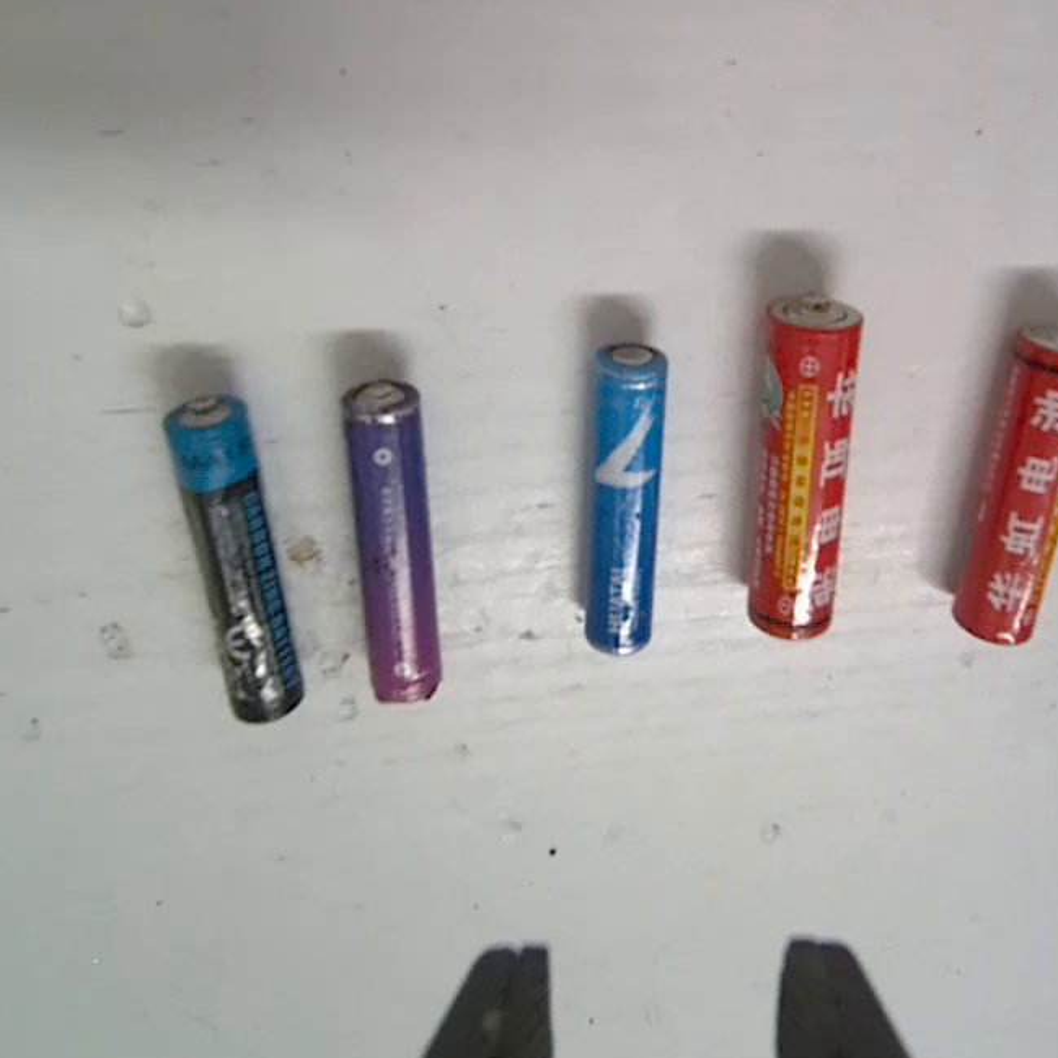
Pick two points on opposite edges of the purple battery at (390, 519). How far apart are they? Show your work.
Real span ~ 4.4 cm
Opposite edges: (380, 380), (404, 702)
Span in the image = sqrt((404 - 380)**2 + (702 - 380)**2) = 323 px
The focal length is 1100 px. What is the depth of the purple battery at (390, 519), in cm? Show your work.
Depth = focal length * real span / span in the image = 1100 * 4.4 / 323 = 15.0 cm
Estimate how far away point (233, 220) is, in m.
0.13
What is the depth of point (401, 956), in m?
0.18
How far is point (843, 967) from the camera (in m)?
0.09
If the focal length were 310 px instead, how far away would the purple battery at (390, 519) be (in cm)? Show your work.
Depth = focal length * real span / span in the image = 310 * 4.4 / 323 = 4.2 cm
